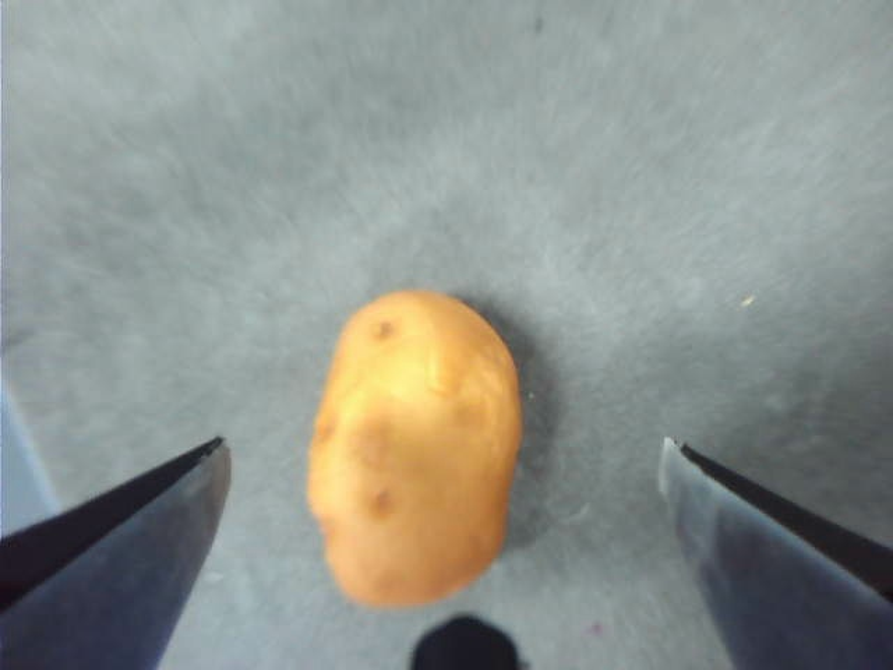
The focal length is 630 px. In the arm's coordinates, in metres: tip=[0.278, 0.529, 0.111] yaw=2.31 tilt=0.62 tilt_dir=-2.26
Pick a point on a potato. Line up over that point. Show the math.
Potato: pixel (416, 447)
Going straight down, the gripper lands at: (470, 462)
Error right in the picture ≈ -0.015 m
Error up in the picture ≈ 0.004 m
Picture right, in the arm's axes = (cos(yaw), sin(yaw)) = (cos(2.31), sin(2.31)) = (-0.674, 0.739)
Picture up, in the arm's axes = (-sin(yaw), cos(yaw)) = (-0.739, -0.674)
Move = error right * picture right + error up * picture up = -0.015 * (-0.674, 0.739) + 0.004 * (-0.739, -0.674) = (0.007, -0.014) m
Target = tip + move = (0.278, 0.529) + (0.007, -0.014) = (0.285, 0.515) m
Distance to move = sqrt(0.007^2 + (-0.014)^2) = 0.016 m
Lined up to begin with (within 0.02 m)? 0.016 < 0.02, so yes
